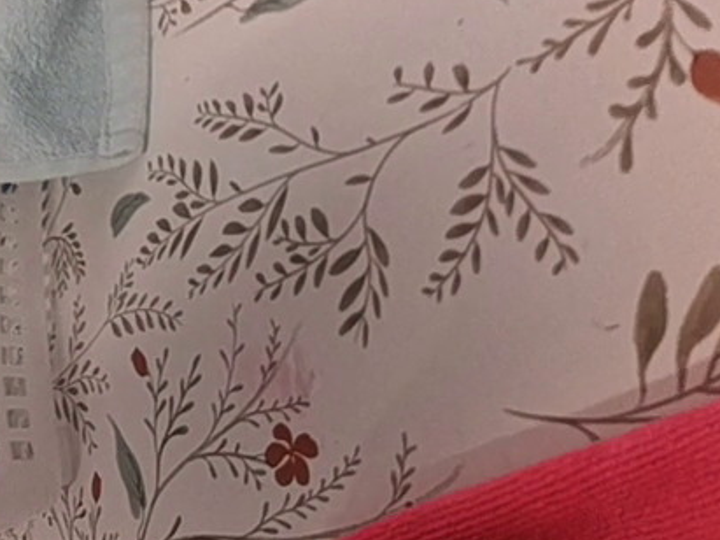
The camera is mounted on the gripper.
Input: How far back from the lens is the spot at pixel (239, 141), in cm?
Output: Depth: 15 cm.
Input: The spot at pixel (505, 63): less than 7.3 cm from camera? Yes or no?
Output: No.
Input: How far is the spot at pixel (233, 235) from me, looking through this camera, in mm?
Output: Looks like 142 mm.
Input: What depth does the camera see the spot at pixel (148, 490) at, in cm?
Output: About 15 cm.
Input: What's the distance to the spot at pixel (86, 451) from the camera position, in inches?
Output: Approximately 7 in.
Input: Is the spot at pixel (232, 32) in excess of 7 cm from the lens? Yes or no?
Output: Yes.
